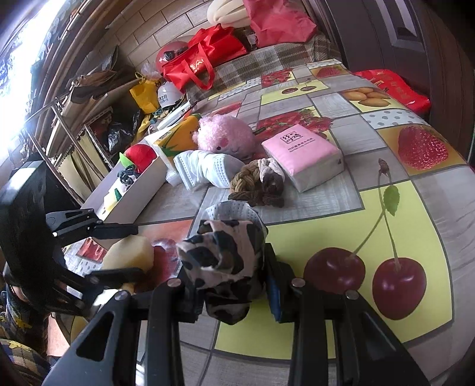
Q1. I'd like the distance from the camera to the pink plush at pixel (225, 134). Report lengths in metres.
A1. 0.192 m

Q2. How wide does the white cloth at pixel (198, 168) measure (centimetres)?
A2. 3.5 cm

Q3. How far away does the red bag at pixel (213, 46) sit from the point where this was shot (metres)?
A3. 0.581 m

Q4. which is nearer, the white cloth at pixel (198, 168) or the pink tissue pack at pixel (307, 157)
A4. the pink tissue pack

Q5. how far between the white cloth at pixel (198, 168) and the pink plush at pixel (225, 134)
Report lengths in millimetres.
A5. 48 mm

